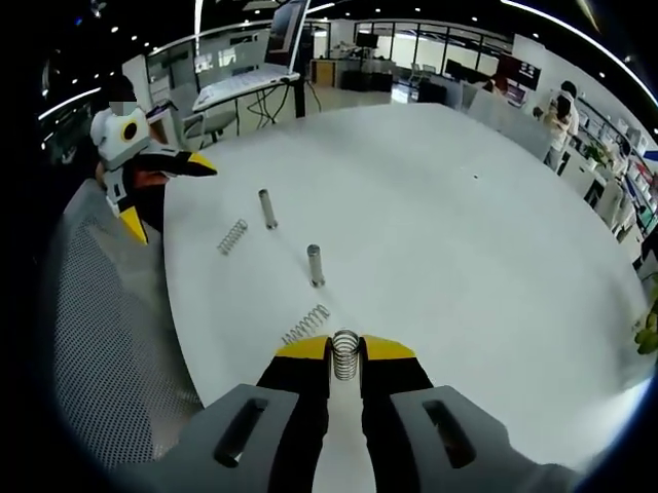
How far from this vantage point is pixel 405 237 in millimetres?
281

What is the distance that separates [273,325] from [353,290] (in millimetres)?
91

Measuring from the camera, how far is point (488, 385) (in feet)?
0.493

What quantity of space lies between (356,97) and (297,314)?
4135 millimetres

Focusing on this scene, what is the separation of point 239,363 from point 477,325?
10.11 inches

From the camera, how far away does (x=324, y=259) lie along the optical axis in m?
0.256

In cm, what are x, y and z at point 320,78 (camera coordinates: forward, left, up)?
(357.7, 34.9, 341.4)

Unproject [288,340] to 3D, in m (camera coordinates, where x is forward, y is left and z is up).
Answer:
(0.192, 0.047, -0.094)

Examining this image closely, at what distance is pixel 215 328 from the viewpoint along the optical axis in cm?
19.4

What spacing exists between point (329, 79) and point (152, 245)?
15.415ft

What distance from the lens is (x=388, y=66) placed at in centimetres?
363.3

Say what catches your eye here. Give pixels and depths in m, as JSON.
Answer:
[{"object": "held spring", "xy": [348, 357], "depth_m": 0.104}]

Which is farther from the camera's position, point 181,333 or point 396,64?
point 396,64

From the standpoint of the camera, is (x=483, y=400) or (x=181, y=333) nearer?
(x=483, y=400)

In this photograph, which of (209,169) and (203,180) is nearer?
(209,169)

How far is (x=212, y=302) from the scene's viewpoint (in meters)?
0.213

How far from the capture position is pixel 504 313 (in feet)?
0.667

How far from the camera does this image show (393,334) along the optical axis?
0.198 m
